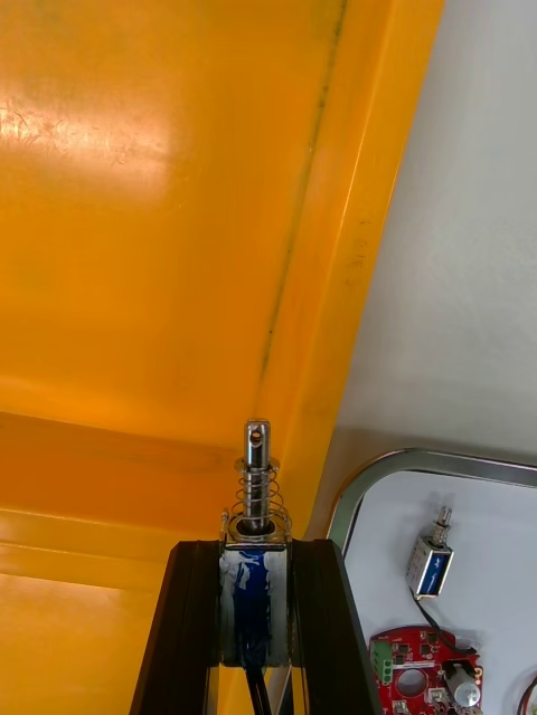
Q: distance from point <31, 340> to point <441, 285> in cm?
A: 20.4 cm
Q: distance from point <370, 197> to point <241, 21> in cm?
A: 10.9 cm
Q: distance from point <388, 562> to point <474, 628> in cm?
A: 8.0 cm
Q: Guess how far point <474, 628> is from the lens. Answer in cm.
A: 27.4 cm
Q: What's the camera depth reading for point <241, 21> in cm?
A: 18.5 cm
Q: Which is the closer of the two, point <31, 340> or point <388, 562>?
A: point <31, 340>
